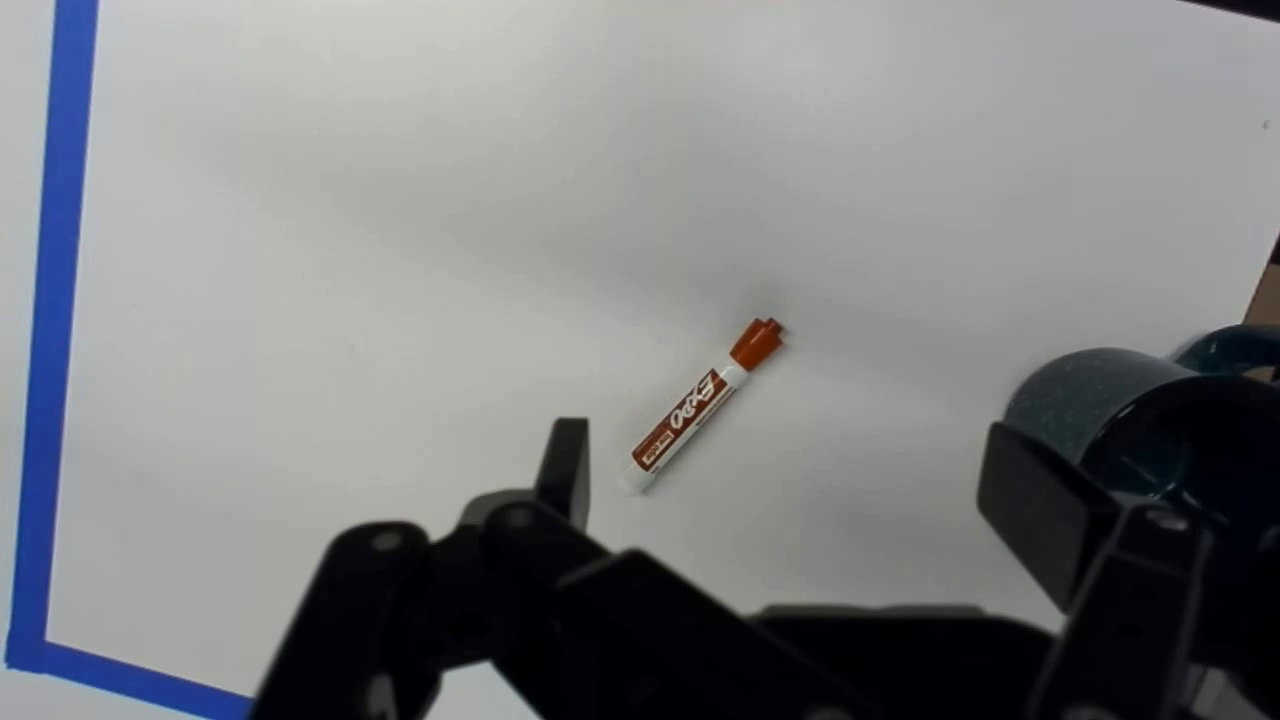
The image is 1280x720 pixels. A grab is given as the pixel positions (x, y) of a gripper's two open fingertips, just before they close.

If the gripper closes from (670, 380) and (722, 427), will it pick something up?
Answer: Yes

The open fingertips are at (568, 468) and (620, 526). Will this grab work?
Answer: No

